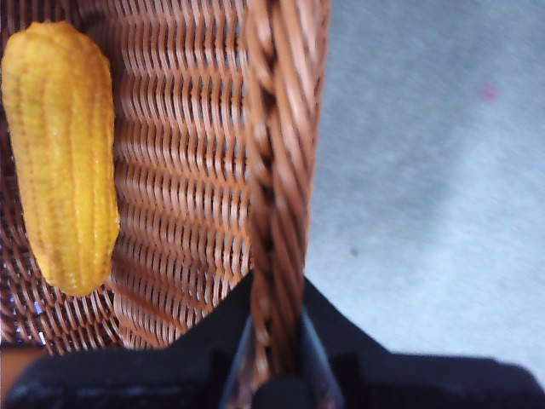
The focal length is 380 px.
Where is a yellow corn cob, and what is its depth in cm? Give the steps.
Location: (57, 101)
Edge pixels: (51, 23), (73, 295)
Size in the image = √((73 - 51)² + (295 - 23)²) = 273 px
Actual size ≈ 13.3 cm
Depth = focal length × actual size / size in the image = 380 × 13.3 / 273 = 18.5 cm
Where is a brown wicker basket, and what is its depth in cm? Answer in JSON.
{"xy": [218, 77], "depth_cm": 16.5}
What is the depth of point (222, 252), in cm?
18.0
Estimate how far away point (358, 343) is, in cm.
8.3
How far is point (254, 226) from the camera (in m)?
0.095
